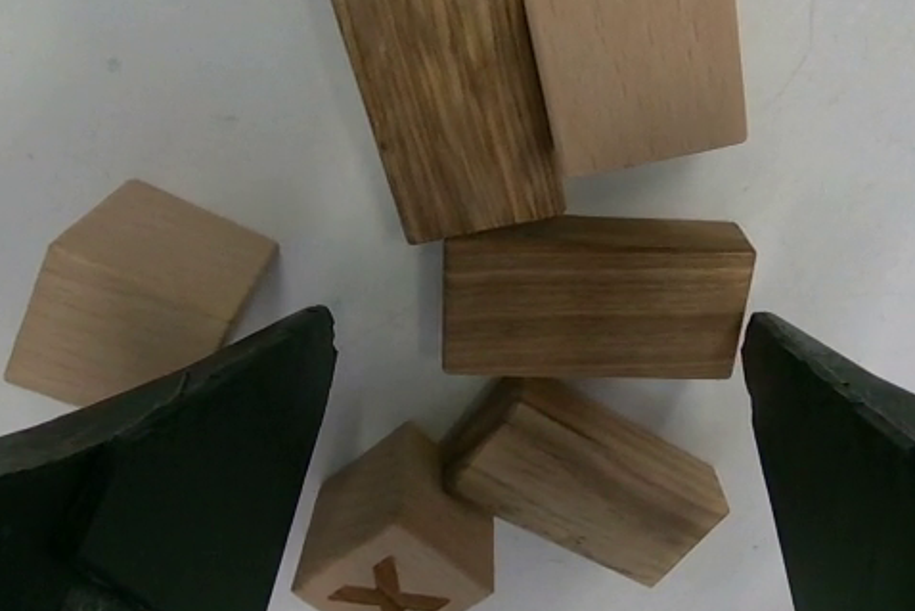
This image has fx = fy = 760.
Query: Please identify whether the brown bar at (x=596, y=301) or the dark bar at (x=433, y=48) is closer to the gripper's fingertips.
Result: brown bar
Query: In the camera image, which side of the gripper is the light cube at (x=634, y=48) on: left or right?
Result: right
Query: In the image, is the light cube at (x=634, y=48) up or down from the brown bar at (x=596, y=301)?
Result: up
